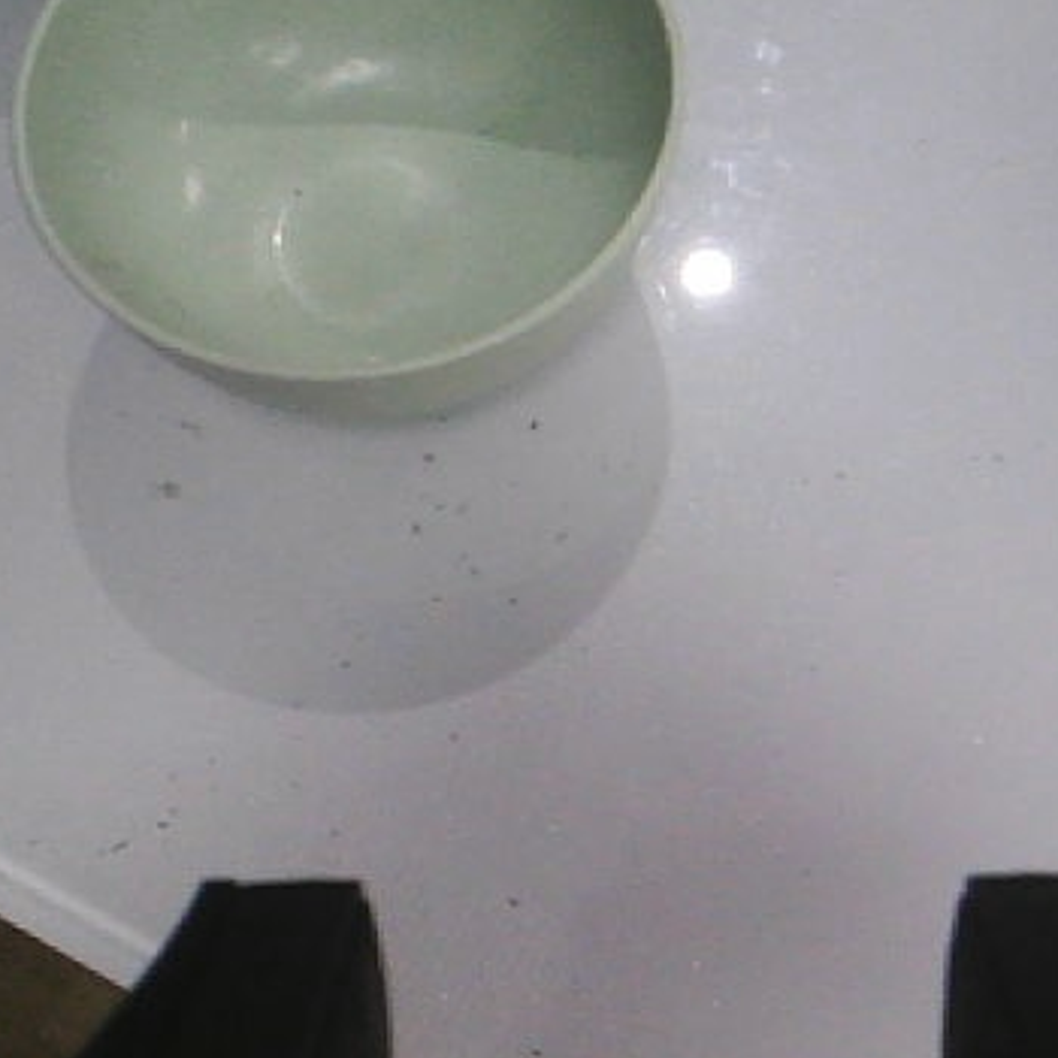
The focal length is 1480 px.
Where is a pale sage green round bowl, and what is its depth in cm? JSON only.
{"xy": [343, 137], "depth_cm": 35.3}
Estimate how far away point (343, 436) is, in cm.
33.3
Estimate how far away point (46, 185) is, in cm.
28.7
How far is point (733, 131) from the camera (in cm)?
36.3
